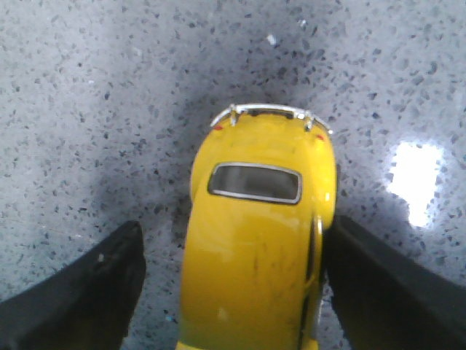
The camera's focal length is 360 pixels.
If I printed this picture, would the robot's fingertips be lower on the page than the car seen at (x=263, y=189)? yes
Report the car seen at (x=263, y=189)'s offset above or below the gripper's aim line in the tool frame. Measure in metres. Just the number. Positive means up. 0.033
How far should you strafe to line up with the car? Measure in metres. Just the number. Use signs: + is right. 0.008
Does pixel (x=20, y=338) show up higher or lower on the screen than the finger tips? lower
